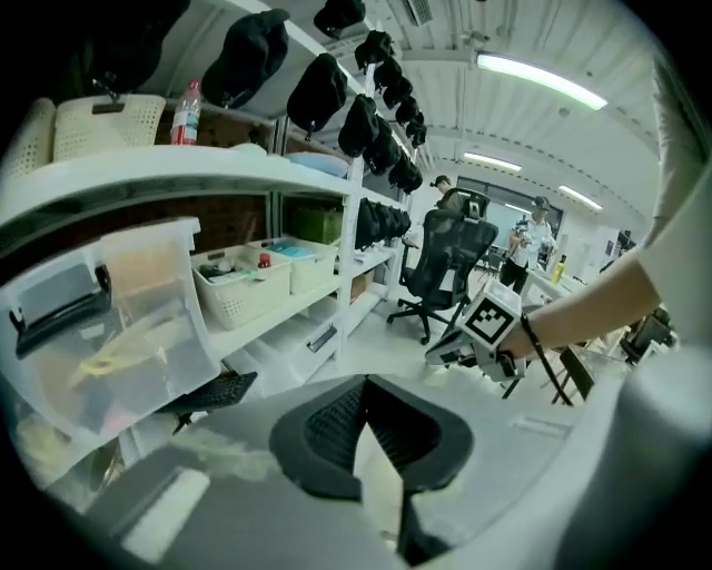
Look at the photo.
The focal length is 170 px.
How far from the camera would you say the spot at [460, 345] is, in millimeters? Return JSON.
Answer: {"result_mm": 258}
How far from the camera would you say the spot at [323, 376] is, in millimeters? Return JSON.
Answer: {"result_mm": 960}
How far from the camera would you say the spot at [465, 372] is, in millimeters? Return JSON.
Answer: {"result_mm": 1057}
How far from the camera would you say the spot at [357, 295] is, in millimeters? Return JSON.
Answer: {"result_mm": 1501}
How far from the camera would you say the spot at [461, 168] is, in millimeters? Return JSON.
Answer: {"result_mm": 3422}
